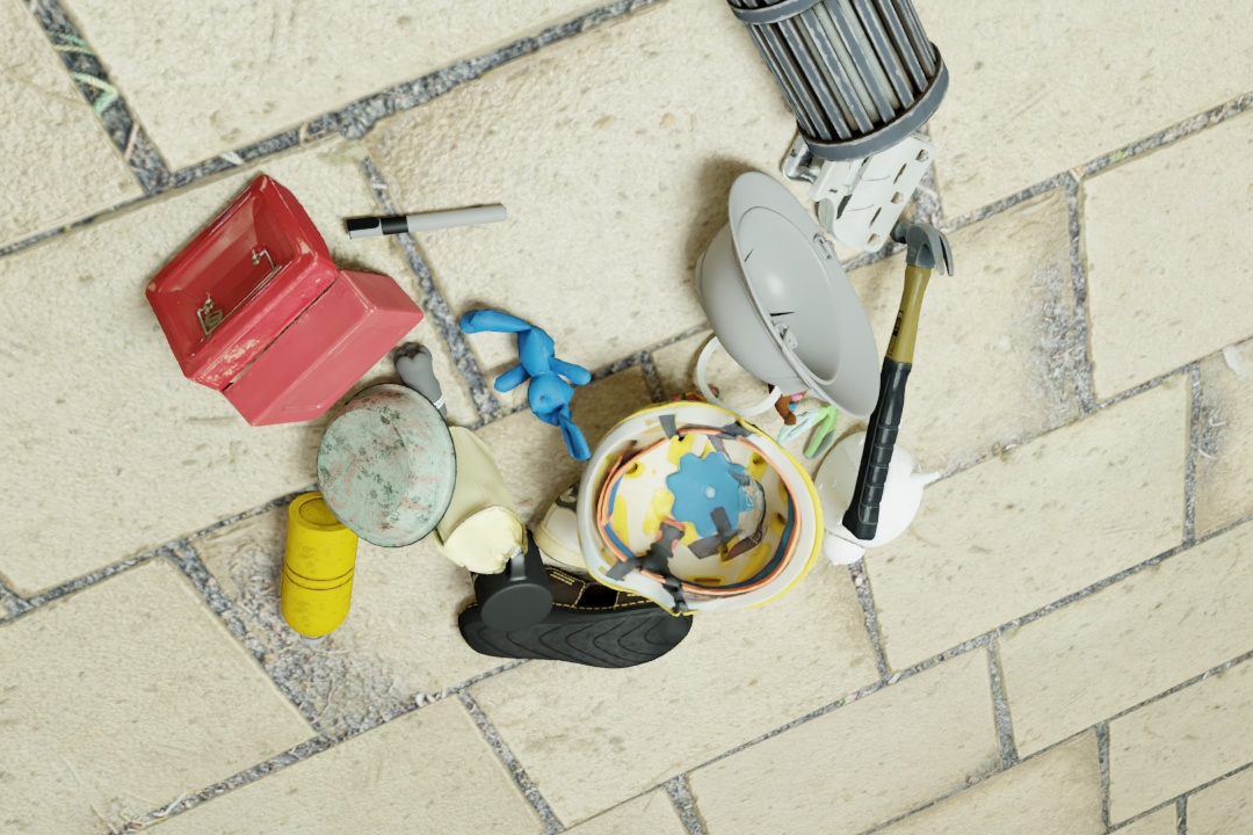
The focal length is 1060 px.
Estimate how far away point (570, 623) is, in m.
1.181
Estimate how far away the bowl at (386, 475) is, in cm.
99.8
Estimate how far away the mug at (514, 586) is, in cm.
113.6
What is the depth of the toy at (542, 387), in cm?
104.1
